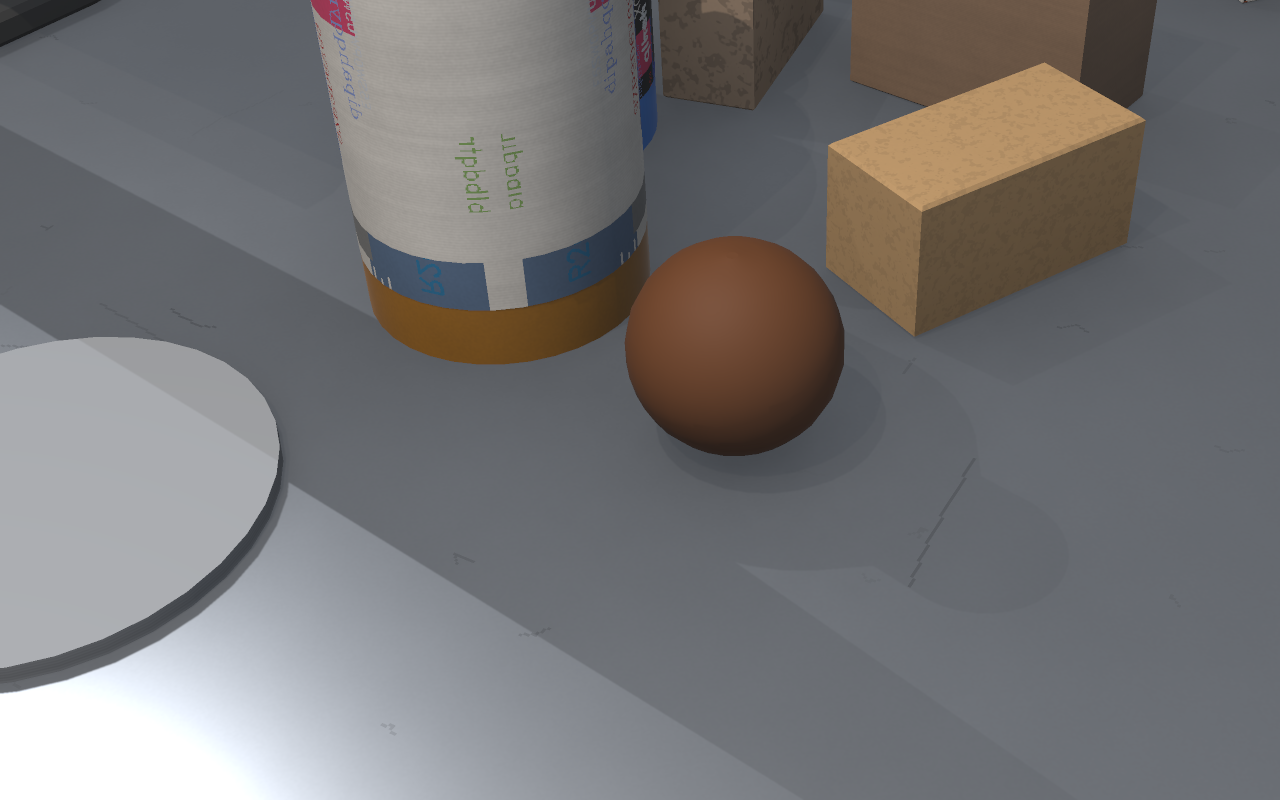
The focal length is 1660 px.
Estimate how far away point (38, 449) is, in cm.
34.8
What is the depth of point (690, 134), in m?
0.440
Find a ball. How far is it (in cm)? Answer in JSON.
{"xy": [734, 346], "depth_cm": 31.1}
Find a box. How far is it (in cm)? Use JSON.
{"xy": [980, 195], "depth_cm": 35.2}
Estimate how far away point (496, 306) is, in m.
0.358
